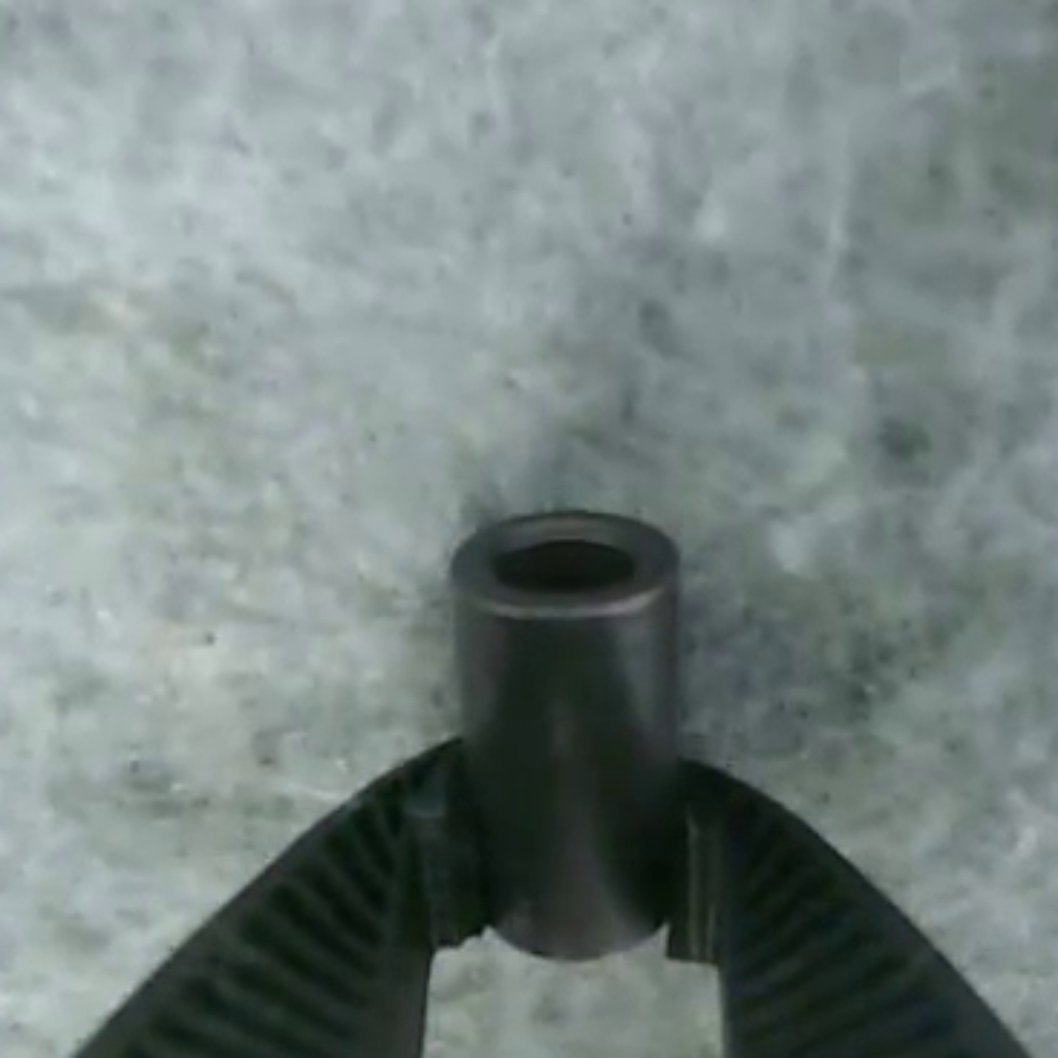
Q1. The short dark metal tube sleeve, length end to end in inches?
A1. 1.5

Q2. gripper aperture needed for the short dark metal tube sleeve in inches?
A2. 0.7

